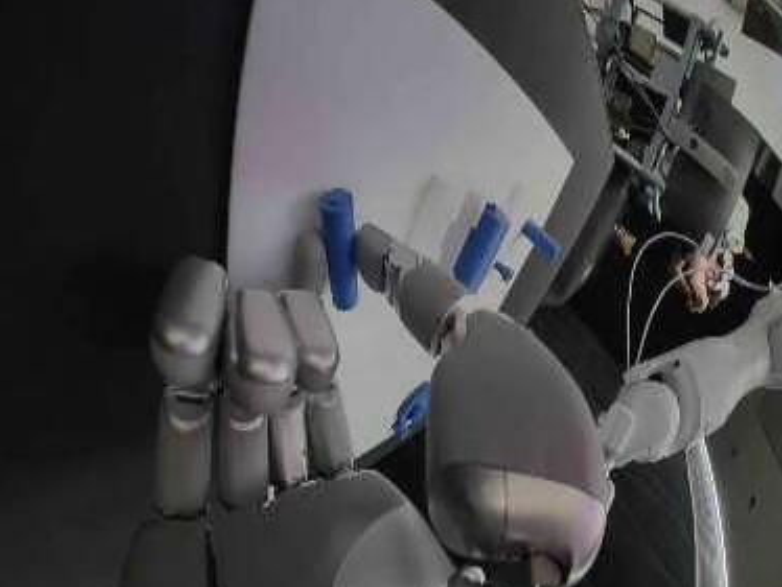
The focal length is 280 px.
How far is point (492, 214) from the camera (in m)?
0.166
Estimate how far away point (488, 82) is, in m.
0.127
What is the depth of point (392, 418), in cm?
36.2
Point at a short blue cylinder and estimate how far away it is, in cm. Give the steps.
Pixel: (333, 207)
Edge pixels: (334, 191), (344, 309)
Span in the image = √((344 - 334)² + (309 - 191)²) = 118 px
Actual span ≈ 5.1 cm
Depth = focal length · actual span / span in the image = 280 · 5.1 / 118 = 12.1 cm
